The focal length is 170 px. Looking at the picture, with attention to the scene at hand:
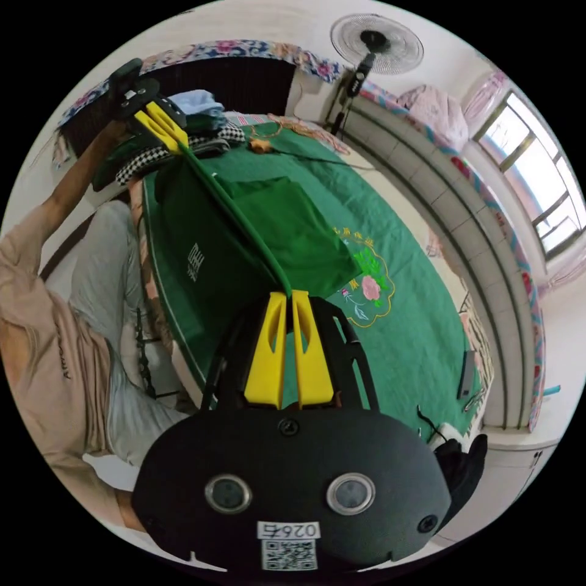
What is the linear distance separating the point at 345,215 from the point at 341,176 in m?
0.281

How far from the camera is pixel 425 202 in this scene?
3.855ft

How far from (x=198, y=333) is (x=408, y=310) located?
0.715 m

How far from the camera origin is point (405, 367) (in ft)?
1.627

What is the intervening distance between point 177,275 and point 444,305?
42.39 inches

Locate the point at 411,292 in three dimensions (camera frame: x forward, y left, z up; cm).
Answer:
(59.9, -48.5, 1.4)

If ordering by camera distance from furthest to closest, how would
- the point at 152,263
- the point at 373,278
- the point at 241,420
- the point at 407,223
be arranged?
the point at 407,223, the point at 373,278, the point at 152,263, the point at 241,420

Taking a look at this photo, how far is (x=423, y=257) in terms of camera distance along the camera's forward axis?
0.677m

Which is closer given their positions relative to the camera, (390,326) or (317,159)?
(390,326)

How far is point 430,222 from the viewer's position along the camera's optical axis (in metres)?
1.226

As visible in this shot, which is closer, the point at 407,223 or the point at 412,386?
the point at 412,386

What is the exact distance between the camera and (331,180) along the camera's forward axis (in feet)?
2.372

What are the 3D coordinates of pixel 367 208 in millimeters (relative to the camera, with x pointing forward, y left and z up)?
(693, -353, 408)

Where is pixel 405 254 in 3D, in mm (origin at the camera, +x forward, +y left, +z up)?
(651, -502, 183)

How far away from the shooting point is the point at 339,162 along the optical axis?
2.599 feet

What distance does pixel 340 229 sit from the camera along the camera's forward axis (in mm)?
628

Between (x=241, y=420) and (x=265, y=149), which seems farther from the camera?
(x=265, y=149)

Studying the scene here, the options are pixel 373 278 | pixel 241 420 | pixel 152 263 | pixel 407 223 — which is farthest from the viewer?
pixel 407 223

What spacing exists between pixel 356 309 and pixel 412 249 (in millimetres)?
466

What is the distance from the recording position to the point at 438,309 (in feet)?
1.979

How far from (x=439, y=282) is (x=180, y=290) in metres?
1.065

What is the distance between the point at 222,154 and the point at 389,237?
2.981 ft

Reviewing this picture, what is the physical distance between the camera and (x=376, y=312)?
541 mm
